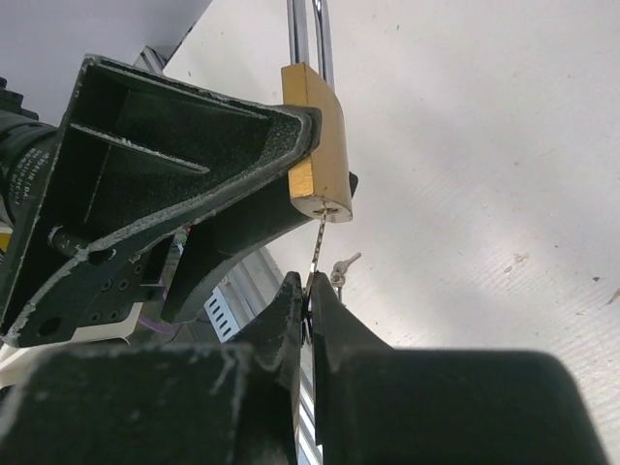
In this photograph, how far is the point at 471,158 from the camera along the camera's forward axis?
0.344 meters

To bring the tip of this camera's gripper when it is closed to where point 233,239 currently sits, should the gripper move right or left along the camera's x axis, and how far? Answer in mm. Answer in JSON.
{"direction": "left", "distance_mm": 37}

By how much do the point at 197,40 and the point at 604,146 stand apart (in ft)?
1.775

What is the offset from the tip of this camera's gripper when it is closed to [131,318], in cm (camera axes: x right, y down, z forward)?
(-8.9, 2.4, 3.8)

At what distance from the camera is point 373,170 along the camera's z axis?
0.393 meters

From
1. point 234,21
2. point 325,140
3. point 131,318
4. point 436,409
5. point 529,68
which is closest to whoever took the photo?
point 436,409

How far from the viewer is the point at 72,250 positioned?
12.5 centimetres

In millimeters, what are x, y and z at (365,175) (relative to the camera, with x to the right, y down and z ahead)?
(57, -62, 397)

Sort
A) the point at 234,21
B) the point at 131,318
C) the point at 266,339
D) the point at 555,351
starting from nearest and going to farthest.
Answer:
the point at 266,339
the point at 131,318
the point at 555,351
the point at 234,21

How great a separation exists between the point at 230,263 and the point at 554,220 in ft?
0.874

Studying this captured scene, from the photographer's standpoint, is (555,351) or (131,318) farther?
(555,351)

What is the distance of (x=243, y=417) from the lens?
33mm

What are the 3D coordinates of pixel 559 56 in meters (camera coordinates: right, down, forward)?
(0.210, -0.151, 0.316)

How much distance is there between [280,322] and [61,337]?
0.322 feet

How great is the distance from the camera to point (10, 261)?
12.4cm

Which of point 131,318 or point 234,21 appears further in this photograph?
point 234,21

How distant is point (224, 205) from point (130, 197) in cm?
3.6

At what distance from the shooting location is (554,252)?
0.302 meters

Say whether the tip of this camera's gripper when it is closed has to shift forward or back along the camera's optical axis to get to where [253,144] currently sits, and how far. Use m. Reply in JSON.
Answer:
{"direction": "back", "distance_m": 0.031}

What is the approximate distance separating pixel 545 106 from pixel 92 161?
34.3 cm

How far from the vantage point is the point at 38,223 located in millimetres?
123

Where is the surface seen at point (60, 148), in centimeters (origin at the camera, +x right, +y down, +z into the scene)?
(-8.2, -2.8, 12.3)

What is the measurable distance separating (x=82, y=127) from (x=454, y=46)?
0.354m

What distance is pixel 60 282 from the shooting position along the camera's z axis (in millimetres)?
122

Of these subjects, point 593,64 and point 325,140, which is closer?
point 325,140

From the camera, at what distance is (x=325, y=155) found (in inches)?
4.84

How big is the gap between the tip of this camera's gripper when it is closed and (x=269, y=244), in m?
0.308
